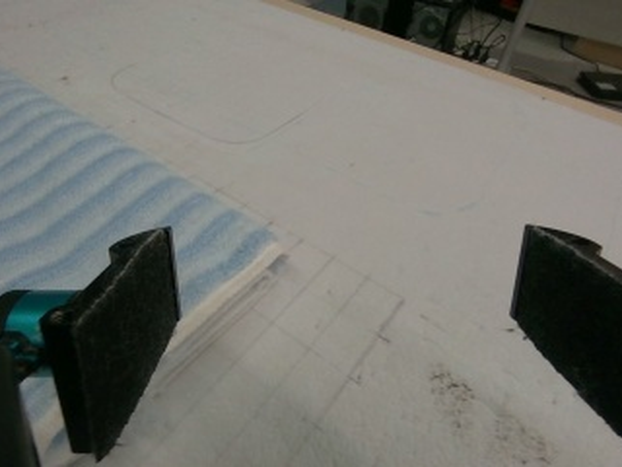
Question: Distance of the point at column 65, row 90 from the lens?
[A] 29.7 centimetres
[B] 12.7 centimetres
[C] 8.3 centimetres
[D] 19.4 centimetres
Answer: A

Question: Roughly how much farther back than the point at column 154, row 220 is the point at column 142, row 47?
[A] 20.8 centimetres
[B] 6.4 centimetres
[C] 14.0 centimetres
[D] 9.5 centimetres
Answer: C

Question: How much further from the lens than the towel at pixel column 4, row 205 is the point at column 22, row 57?
[A] 4.9 centimetres
[B] 11.2 centimetres
[C] 7.4 centimetres
Answer: B

Question: Depth ordering question: the point at column 405, row 440 in front of the point at column 86, row 419 relative to the camera?
[A] Yes
[B] No
Answer: B

Question: For this image, determine the depth of the point at column 191, row 218.
[A] 65.4 centimetres
[B] 12.6 centimetres
[C] 21.9 centimetres
[D] 37.8 centimetres
Answer: C

Question: Report the point-to-point distance between the point at column 65, row 90 and the towel at pixel column 4, row 205.
[A] 12.2 centimetres
[B] 6.9 centimetres
Answer: A

